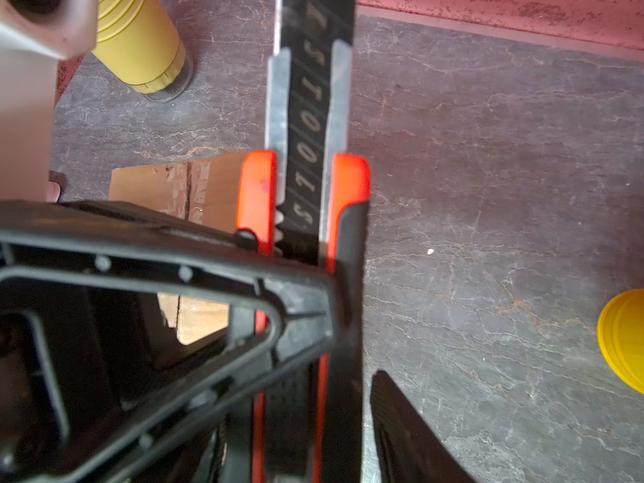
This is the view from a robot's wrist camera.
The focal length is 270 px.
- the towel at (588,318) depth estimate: Not in this picture.
- pixel of the orange-and-black utility knife: (308,188)
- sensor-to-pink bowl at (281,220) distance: Not in this picture.
- spatial distance the surface at (542,237) to the surface at (424,305): 140 millimeters.
- the surface at (417,388) depth estimate: 295 millimeters.
